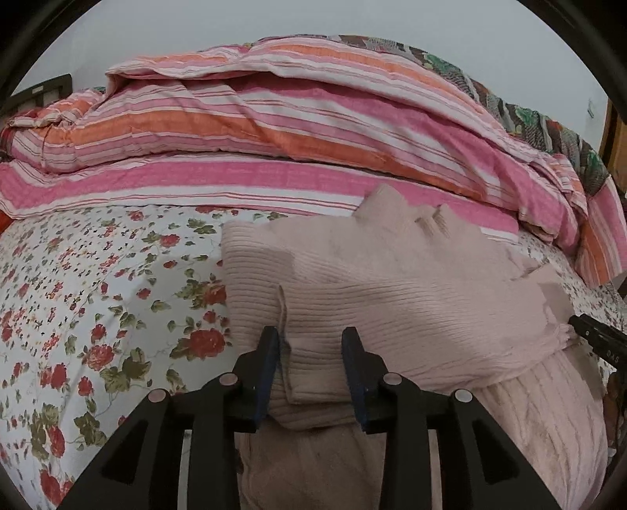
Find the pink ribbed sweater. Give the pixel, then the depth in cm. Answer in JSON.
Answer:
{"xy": [392, 306], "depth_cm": 13.3}

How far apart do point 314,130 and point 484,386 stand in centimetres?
30.9

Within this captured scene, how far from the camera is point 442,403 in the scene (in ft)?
0.216

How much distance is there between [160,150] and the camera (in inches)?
11.00

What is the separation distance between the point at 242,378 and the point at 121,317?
0.111 meters

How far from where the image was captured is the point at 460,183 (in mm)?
303

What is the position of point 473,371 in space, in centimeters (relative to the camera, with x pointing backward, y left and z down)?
(-11.1, -9.8, 5.9)

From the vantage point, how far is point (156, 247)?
0.577 ft

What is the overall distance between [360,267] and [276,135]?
0.202 m

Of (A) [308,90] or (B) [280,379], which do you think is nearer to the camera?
(B) [280,379]

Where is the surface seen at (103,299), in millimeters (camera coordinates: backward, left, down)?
(-127, 150, 20)

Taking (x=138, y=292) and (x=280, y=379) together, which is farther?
(x=138, y=292)

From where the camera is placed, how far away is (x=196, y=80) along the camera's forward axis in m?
0.216

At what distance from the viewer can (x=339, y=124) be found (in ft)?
0.840

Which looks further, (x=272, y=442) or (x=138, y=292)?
(x=138, y=292)

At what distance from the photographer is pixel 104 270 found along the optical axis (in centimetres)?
14.6

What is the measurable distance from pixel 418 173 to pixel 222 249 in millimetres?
292

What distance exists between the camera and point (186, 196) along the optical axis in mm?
237

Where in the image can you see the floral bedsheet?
[98, 306]
